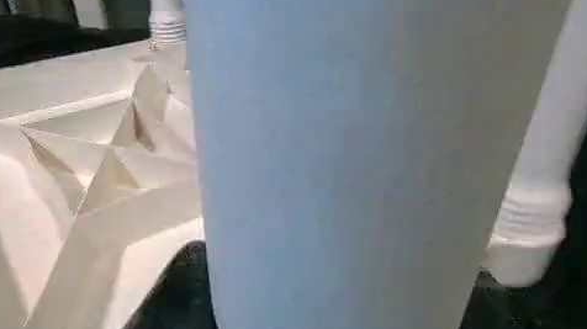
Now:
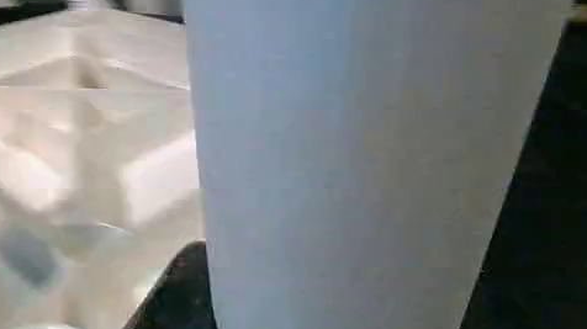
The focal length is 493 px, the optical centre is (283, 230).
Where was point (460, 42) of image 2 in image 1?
out of view
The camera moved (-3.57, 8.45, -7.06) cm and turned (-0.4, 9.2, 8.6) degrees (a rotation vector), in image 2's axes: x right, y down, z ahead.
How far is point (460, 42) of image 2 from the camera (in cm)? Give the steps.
In image 1: out of view, so can't triangulate
Depth by eye ≈ 4.3 cm
